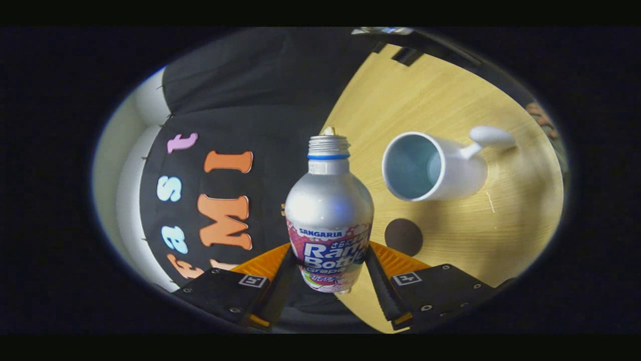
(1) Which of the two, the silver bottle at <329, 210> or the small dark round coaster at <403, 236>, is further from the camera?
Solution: The small dark round coaster.
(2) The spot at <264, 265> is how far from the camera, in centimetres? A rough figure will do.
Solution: Around 9 centimetres.
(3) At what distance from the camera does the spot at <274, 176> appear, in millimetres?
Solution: Around 633 millimetres.
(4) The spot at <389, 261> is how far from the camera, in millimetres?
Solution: Around 95 millimetres.
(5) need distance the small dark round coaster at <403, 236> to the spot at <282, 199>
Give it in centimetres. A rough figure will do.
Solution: Around 52 centimetres.
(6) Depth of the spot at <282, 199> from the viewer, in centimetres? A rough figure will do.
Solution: Around 64 centimetres.
